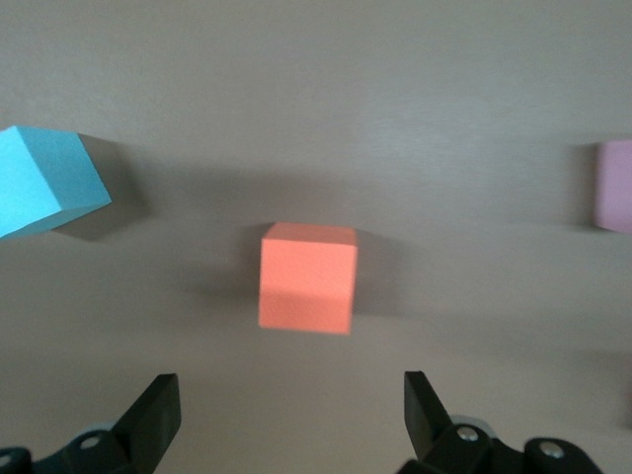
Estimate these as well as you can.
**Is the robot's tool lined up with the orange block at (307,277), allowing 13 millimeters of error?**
no

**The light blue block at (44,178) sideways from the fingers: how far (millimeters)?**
165 millimeters to the left

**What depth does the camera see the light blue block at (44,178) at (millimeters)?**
approx. 244 millimeters

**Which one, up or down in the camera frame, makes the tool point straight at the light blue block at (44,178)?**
up

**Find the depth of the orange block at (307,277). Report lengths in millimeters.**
approx. 228 millimeters

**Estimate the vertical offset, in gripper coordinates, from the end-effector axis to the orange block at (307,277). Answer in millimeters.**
29 millimeters up

